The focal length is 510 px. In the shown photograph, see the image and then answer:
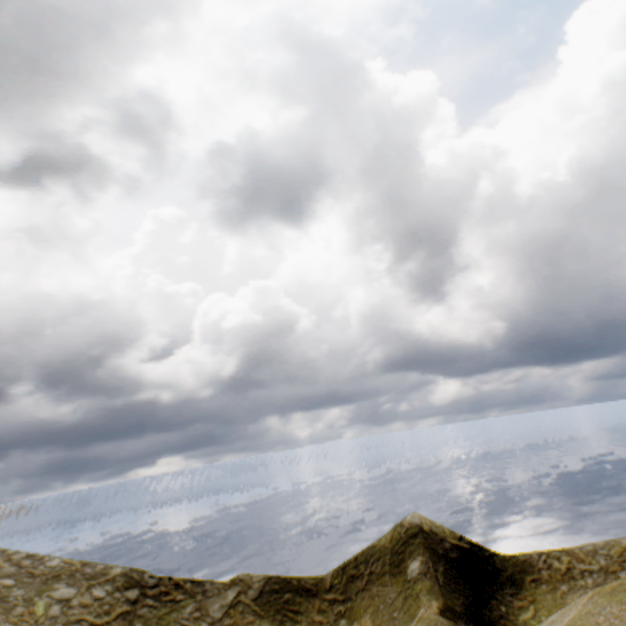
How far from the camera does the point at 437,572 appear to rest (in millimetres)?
26570

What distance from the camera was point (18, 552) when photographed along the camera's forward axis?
99.9 feet

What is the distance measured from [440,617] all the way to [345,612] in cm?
524

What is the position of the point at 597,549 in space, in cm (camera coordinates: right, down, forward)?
(1609, 1323, 2896)

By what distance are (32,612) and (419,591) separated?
60.7 ft

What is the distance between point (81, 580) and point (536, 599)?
2370cm

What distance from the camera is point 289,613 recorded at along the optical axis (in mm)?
27538

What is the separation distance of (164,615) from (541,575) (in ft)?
65.2

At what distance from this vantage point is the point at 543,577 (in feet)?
91.2

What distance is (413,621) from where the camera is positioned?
80.1 feet

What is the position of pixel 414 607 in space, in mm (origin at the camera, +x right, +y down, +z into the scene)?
(4979, 14003, 25180)

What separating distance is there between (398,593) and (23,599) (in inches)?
724

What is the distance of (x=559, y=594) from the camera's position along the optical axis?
26.5 metres

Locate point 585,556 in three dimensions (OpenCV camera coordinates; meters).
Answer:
(15.24, 13.47, 28.76)

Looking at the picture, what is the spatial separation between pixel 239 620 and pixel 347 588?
18.8 feet

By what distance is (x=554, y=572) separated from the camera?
28.0m

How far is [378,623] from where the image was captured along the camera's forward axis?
1002 inches

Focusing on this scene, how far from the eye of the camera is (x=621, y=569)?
27178 mm
